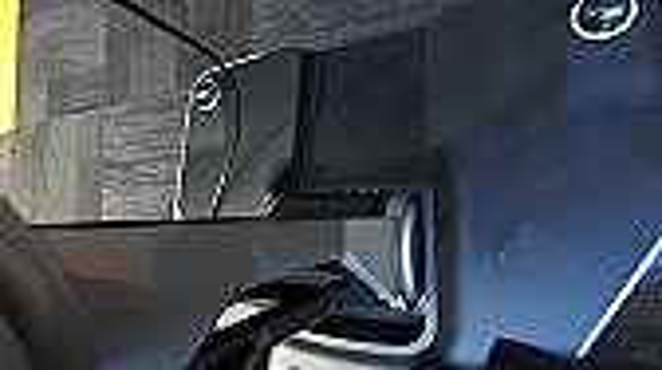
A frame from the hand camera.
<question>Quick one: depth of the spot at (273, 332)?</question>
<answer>Approximately 19.3 centimeters</answer>
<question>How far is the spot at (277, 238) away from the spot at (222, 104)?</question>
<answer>Approximately 44.7 centimeters</answer>
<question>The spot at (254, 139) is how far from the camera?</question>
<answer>Approximately 53.7 centimeters</answer>
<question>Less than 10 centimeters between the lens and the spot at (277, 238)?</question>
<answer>No</answer>
